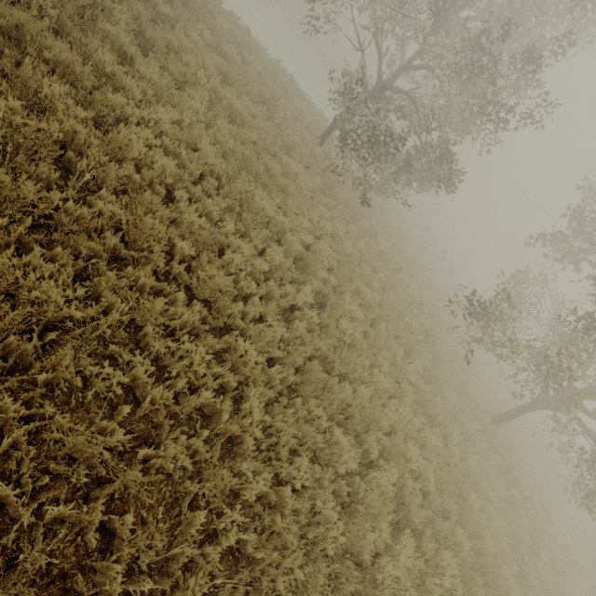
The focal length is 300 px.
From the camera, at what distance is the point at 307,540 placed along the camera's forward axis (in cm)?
418

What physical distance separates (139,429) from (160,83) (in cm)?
697

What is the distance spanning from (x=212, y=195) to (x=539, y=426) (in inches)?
1243

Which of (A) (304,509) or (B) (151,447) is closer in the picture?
(B) (151,447)

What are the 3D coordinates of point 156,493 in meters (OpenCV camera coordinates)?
(-1.55, 2.14, 3.26)

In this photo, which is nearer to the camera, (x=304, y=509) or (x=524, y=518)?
(x=304, y=509)

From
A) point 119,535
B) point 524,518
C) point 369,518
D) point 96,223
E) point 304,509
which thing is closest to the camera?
point 119,535

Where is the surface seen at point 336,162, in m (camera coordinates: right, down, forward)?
(1.48, -5.18, 11.39)

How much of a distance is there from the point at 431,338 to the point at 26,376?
1273 centimetres

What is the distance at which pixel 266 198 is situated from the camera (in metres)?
7.76

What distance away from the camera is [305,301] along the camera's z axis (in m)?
7.39

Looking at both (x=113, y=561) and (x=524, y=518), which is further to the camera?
(x=524, y=518)

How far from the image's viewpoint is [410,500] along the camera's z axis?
5855 mm

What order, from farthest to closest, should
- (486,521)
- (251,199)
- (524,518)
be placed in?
(524,518)
(486,521)
(251,199)

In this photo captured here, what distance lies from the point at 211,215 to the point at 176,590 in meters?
5.55

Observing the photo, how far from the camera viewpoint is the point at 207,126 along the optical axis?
819 cm

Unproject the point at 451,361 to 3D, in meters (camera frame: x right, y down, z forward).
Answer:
(7.14, 2.97, 13.89)

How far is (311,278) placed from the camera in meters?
7.65

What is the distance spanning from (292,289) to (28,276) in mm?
4639

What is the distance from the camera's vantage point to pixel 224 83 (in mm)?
10461

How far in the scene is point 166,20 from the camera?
9086 millimetres

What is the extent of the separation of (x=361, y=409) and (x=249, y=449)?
9.47ft

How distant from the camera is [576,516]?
17438 mm
